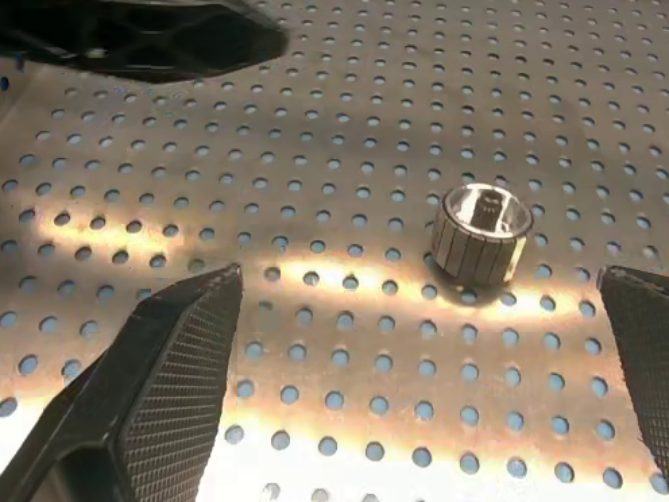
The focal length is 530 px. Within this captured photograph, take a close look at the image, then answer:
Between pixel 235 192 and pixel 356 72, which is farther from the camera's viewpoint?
pixel 356 72

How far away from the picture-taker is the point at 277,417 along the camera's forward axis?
18.7 cm

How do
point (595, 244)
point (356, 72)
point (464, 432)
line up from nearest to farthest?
point (464, 432), point (595, 244), point (356, 72)

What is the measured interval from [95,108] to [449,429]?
0.23 metres

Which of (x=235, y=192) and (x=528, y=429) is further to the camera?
(x=235, y=192)

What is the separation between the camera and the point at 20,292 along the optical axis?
0.21 m

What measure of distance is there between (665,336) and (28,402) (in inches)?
7.65

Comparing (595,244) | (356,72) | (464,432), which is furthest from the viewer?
(356,72)

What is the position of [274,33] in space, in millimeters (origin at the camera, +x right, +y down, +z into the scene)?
(-14, -52, 124)

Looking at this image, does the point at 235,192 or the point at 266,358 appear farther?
the point at 235,192

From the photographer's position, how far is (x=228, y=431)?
0.18 metres

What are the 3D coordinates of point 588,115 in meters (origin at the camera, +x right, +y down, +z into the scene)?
(0.135, -0.072, 0.271)

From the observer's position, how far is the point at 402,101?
0.28 meters

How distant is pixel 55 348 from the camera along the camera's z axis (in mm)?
200

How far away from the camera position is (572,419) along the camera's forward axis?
0.18 m

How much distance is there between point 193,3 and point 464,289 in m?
0.15

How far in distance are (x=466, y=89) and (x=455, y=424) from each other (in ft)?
0.59

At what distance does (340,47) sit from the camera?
0.30 metres

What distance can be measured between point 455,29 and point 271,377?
0.24 m

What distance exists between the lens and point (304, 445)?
18.2 cm

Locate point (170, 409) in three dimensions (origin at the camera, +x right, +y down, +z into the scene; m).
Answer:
(-0.021, 0.021, 0.071)

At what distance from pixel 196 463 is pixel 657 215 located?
23.2 cm

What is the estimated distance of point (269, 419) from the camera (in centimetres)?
18.7
